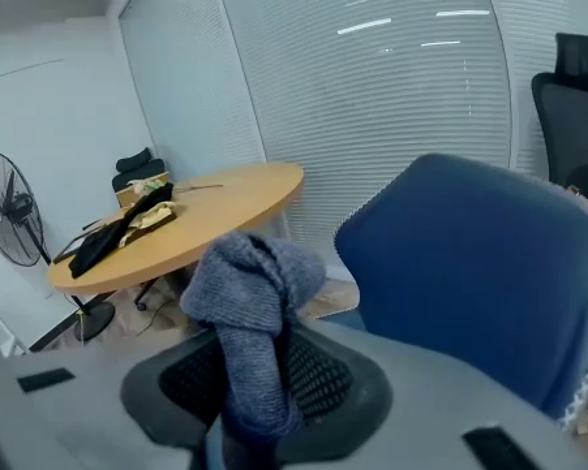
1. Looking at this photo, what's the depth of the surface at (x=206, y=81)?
About 82.0 cm.
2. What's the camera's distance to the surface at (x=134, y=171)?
About 123.7 cm.
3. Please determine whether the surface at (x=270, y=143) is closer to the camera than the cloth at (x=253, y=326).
No.
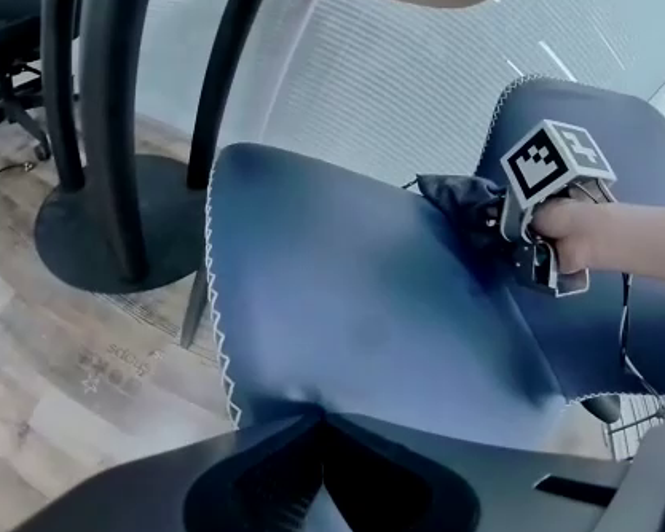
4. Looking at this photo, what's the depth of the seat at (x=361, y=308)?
About 15.4 cm.
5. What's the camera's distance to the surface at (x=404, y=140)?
About 80.4 cm.
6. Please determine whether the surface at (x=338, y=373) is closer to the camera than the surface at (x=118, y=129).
Yes.
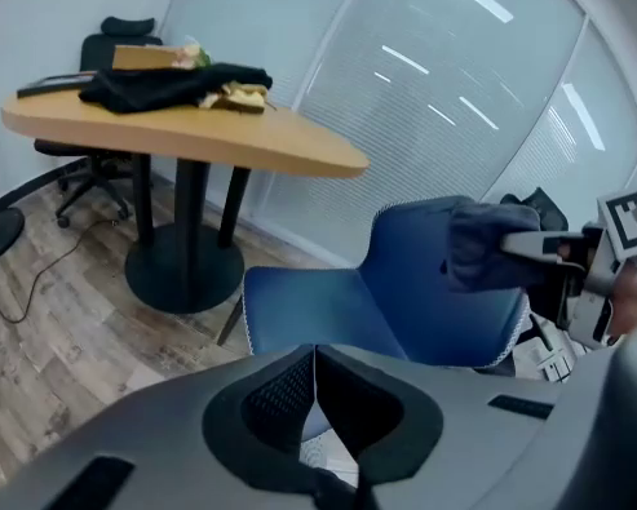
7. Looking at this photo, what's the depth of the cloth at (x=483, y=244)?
About 18.6 cm.
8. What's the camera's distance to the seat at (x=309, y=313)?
About 43.9 cm.
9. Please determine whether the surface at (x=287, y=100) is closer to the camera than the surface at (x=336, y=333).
No.
